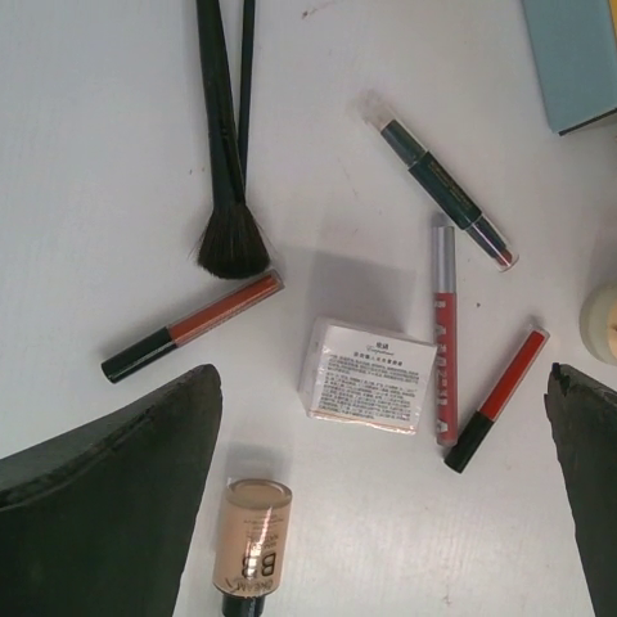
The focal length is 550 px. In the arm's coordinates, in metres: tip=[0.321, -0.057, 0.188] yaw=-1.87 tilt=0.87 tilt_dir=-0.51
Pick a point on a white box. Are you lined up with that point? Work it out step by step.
White box: at (370, 375)
Spot straight below the gripper: (321, 339)
Offset right in the image ≈ 0.024 m
Offset up in the image ≈ -0.018 m
Image right, in the arm's axes = (cos(yaw), sin(yaw)) = (cos(-1.87), sin(-1.87)) = (-0.295, -0.956)
Image up, in the arm's axes = (-sin(yaw), cos(yaw)) = (0.956, -0.295)
Move = offset right * image right + offset up * image up = 0.024 * (-0.295, -0.956) + (-0.018) * (0.956, -0.295) = (-0.024, -0.018) m
New position = tip + move = (0.321, -0.057) + (-0.024, -0.018) = (0.297, -0.075) m
Length of the move = sqrt((-0.024)^2 + (-0.018)^2) = 0.030 m
Lined up (within 0.02 m)? 0.030 >= 0.02, so no
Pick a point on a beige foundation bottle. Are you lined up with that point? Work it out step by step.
Beige foundation bottle: at (252, 534)
Spot straight below the gripper: (321, 339)
Offset right in the image ≈ -0.034 m
Offset up in the image ≈ -0.103 m
Image right, in the arm's axes = (cos(yaw), sin(yaw)) = (cos(-1.87), sin(-1.87)) = (-0.295, -0.956)
Image up, in the arm's axes = (-sin(yaw), cos(yaw)) = (0.956, -0.295)
Move = offset right * image right + offset up * image up = -0.034 * (-0.295, -0.956) + (-0.103) * (0.956, -0.295) = (-0.088, 0.063) m
New position = tip + move = (0.321, -0.057) + (-0.088, 0.063) = (0.233, 0.006) m
Length of the move = sqrt((-0.088)^2 + 0.063^2) = 0.108 m
Lined up (within 0.02 m)? 0.108 >= 0.02, so no
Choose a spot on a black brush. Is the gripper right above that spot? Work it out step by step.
Black brush: at (224, 193)
Spot straight below the gripper: (321, 339)
Offset right in the image ≈ -0.047 m
Offset up in the image ≈ 0.077 m
Image right, in the arm's axes = (cos(yaw), sin(yaw)) = (cos(-1.87), sin(-1.87)) = (-0.295, -0.956)
Image up, in the arm's axes = (-sin(yaw), cos(yaw)) = (0.956, -0.295)
Move = offset right * image right + offset up * image up = -0.047 * (-0.295, -0.956) + 0.077 * (0.956, -0.295) = (0.087, 0.022) m
New position = tip + move = (0.321, -0.057) + (0.087, 0.022) = (0.408, -0.035) m
Length of the move = sqrt(0.087^2 + 0.022^2) = 0.090 m
Lined up (within 0.02 m)? 0.090 >= 0.02, so no
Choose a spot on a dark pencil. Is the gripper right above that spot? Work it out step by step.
Dark pencil: at (445, 193)
Spot straight below the gripper: (321, 339)
Offset right in the image ≈ 0.078 m
Offset up in the image ≈ 0.080 m
Image right, in the arm's axes = (cos(yaw), sin(yaw)) = (cos(-1.87), sin(-1.87)) = (-0.295, -0.956)
Image up, in the arm's axes = (-sin(yaw), cos(yaw)) = (0.956, -0.295)
Move = offset right * image right + offset up * image up = 0.078 * (-0.295, -0.956) + 0.080 * (0.956, -0.295) = (0.053, -0.098) m
New position = tip + move = (0.321, -0.057) + (0.053, -0.098) = (0.374, -0.155) m
Length of the move = sqrt(0.053^2 + (-0.098)^2) = 0.111 m
Lined up (within 0.02 m)? 0.111 >= 0.02, so no
